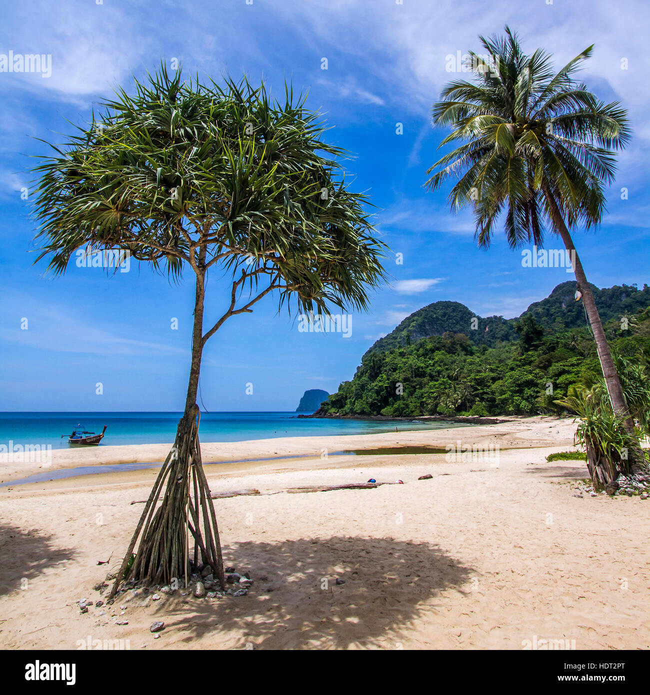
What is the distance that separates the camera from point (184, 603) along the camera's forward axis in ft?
13.2

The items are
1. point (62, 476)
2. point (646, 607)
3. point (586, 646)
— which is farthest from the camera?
point (62, 476)

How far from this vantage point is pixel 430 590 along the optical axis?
4.41 m

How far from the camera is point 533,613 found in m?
3.85

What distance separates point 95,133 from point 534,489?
35.8 ft

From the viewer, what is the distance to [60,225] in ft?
14.8

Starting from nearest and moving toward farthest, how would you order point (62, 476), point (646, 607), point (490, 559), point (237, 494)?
point (646, 607) < point (490, 559) < point (237, 494) < point (62, 476)

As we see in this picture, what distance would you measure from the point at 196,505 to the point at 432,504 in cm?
581

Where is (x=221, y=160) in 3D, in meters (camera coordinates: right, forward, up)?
(-1.12, 4.27, 2.04)

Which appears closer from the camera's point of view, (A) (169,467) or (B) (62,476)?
(A) (169,467)

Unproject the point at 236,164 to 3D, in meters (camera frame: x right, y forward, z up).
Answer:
(-0.90, 4.00, 1.87)

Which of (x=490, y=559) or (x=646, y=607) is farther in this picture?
(x=490, y=559)

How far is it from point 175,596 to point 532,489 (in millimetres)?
8533

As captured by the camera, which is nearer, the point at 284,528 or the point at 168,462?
the point at 168,462

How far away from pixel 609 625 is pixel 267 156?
587 cm

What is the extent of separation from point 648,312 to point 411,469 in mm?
57507

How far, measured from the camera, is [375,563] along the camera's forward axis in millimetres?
5227

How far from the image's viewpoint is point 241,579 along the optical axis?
461cm

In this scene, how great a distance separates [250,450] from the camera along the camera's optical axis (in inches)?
984

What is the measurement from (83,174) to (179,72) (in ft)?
5.57

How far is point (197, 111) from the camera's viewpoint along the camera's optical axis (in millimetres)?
4797

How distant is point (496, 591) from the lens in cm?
436

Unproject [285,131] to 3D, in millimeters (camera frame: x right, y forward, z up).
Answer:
(-470, 4703, 2590)
